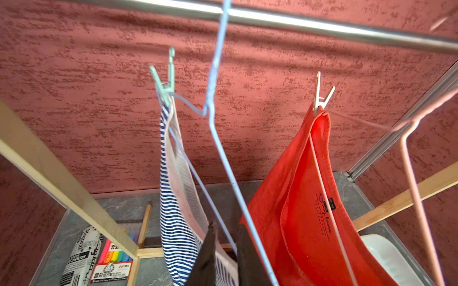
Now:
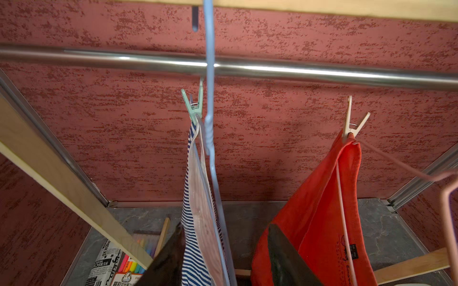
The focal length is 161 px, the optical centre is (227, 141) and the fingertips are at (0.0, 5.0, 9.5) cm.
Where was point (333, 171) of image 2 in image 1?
[307, 141]
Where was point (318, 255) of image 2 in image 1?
[298, 216]
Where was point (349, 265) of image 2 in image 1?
[328, 216]
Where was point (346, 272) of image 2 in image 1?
[325, 223]
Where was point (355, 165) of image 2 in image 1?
[325, 133]
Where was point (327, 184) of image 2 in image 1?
[302, 153]
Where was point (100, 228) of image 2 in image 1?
[81, 211]
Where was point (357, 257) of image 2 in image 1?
[335, 207]
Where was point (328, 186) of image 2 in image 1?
[303, 155]
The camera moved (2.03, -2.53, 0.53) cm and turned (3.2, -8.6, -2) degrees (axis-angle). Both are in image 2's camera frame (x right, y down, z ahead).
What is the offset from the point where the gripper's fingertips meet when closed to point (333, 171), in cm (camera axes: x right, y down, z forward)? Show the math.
In image 1: (307, 141)
Lens distortion: small, but non-square pixels can throw off triangulation
Depth ≈ 27.8 cm
Right of the camera ≈ 18.4 cm
Down from the camera ≈ 4.8 cm
From the fingertips = (right, down, depth) − fingertips = (18.4, 4.8, 27.8) − (0.0, 5.0, 9.5) = (18.4, -0.2, 18.3) cm
Would the fingertips close on that exact spot? no
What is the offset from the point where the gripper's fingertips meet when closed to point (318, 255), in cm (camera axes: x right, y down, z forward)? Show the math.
In image 1: (298, 216)
Lens distortion: small, but non-square pixels can throw off triangulation
Depth ≈ 27.1 cm
Right of the camera ≈ 15.4 cm
Down from the camera ≈ 18.0 cm
From the fingertips = (right, down, depth) − fingertips = (15.4, 18.0, 27.1) − (0.0, 5.0, 9.5) = (15.4, 13.0, 17.6) cm
Would the fingertips close on that exact spot? no
